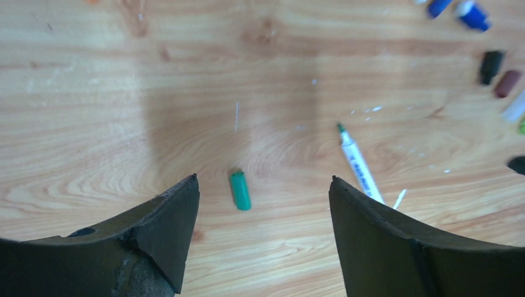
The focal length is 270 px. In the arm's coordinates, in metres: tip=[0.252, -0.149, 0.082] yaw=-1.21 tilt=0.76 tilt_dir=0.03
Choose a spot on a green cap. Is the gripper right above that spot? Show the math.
Green cap: at (239, 187)
Where the gripper would land: (238, 157)
Offset right in the picture ~ 0.001 m
Offset up in the picture ~ -0.024 m
Picture right, in the arm's axes = (cos(yaw), sin(yaw)) = (cos(-1.21), sin(-1.21)) = (0.353, -0.936)
Picture up, in the arm's axes = (-sin(yaw), cos(yaw)) = (0.936, 0.353)
Move = offset right * picture right + offset up * picture up = 0.001 * (0.353, -0.936) + (-0.024) * (0.936, 0.353) = (-0.022, -0.009) m
New position = tip + move = (0.252, -0.149) + (-0.022, -0.009) = (0.230, -0.158) m
Length of the move = sqrt((-0.022)**2 + (-0.009)**2) = 0.024 m
Lined up (within 0.02 m)? 0.024 >= 0.02, so no
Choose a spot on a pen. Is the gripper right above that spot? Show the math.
Pen: at (348, 145)
Where the gripper would land: (238, 157)
Offset right in the picture ~ 0.100 m
Offset up in the picture ~ 0.007 m
Picture right, in the arm's axes = (cos(yaw), sin(yaw)) = (cos(-1.21), sin(-1.21)) = (0.353, -0.936)
Picture up, in the arm's axes = (-sin(yaw), cos(yaw)) = (0.936, 0.353)
Move = offset right * picture right + offset up * picture up = 0.100 * (0.353, -0.936) + 0.007 * (0.936, 0.353) = (0.042, -0.091) m
New position = tip + move = (0.252, -0.149) + (0.042, -0.091) = (0.294, -0.240) m
Length of the move = sqrt(0.042**2 + (-0.091)**2) = 0.100 m
Lined up (within 0.02 m)? 0.100 >= 0.02, so no
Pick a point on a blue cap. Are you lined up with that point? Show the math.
Blue cap: at (471, 13)
Where the gripper would land: (238, 157)
Offset right in the picture ~ 0.213 m
Offset up in the picture ~ 0.128 m
Picture right, in the arm's axes = (cos(yaw), sin(yaw)) = (cos(-1.21), sin(-1.21)) = (0.353, -0.936)
Picture up, in the arm's axes = (-sin(yaw), cos(yaw)) = (0.936, 0.353)
Move = offset right * picture right + offset up * picture up = 0.213 * (0.353, -0.936) + 0.128 * (0.936, 0.353) = (0.195, -0.154) m
New position = tip + move = (0.252, -0.149) + (0.195, -0.154) = (0.447, -0.303) m
Length of the move = sqrt(0.195**2 + (-0.154)**2) = 0.248 m
Lined up (within 0.02 m)? 0.248 >= 0.02, so no
